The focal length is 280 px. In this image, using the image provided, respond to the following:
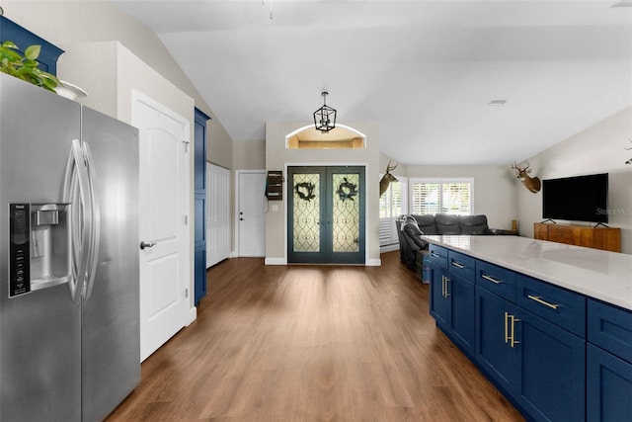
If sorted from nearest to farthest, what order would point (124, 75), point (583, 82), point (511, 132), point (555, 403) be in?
point (555, 403) → point (124, 75) → point (583, 82) → point (511, 132)

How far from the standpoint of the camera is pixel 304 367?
7.14 feet

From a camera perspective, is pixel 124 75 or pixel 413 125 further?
pixel 413 125

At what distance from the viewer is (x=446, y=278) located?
252cm

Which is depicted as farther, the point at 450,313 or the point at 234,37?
the point at 234,37

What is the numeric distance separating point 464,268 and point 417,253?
2.65 m

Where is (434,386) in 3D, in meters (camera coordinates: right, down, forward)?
(0.82, 1.22, 1.94)

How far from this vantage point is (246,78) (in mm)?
4660

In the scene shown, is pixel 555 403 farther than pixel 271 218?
No

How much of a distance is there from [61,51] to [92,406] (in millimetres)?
2385

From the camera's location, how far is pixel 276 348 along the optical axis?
96.6 inches

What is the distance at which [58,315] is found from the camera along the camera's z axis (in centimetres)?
130

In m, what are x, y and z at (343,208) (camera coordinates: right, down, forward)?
(0.57, -0.06, 5.86)

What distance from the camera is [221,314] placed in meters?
3.18

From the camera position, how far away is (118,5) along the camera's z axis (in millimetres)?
3217

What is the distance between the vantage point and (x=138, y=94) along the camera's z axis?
2189 mm

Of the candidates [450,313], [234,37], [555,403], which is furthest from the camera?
[234,37]

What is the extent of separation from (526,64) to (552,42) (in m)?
0.42

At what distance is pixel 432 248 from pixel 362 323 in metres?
1.07

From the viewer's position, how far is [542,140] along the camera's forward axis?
260 inches

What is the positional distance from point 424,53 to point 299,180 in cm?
311

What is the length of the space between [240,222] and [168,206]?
417cm

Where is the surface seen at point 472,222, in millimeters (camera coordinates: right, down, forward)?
(3650, 276, 6527)
